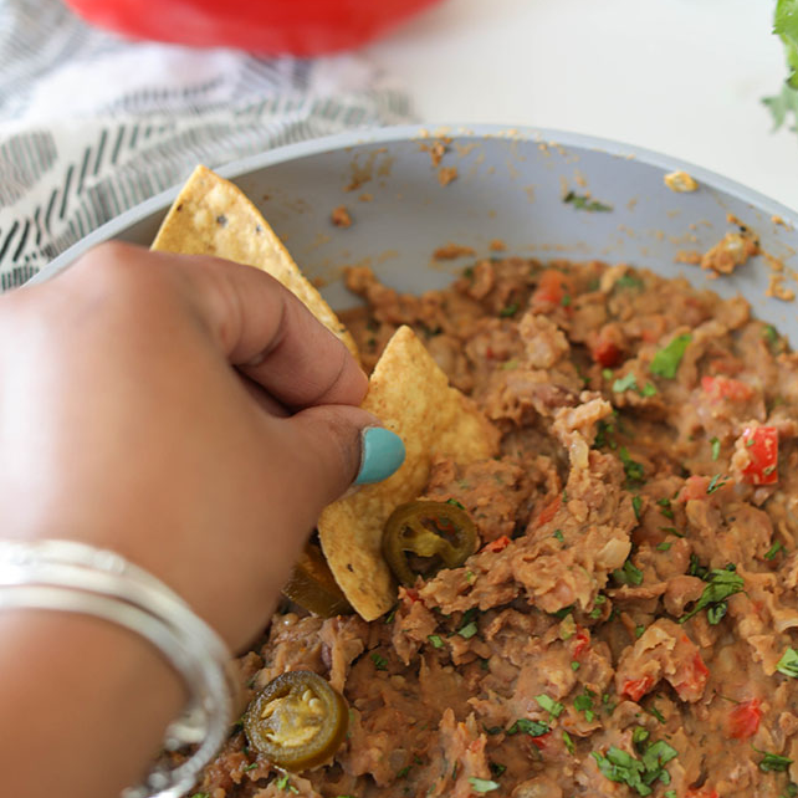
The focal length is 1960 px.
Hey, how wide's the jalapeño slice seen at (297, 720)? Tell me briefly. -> 2.0 cm, roughly.
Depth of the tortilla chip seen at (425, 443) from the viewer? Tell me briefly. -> Roughly 41.7 cm from the viewpoint.
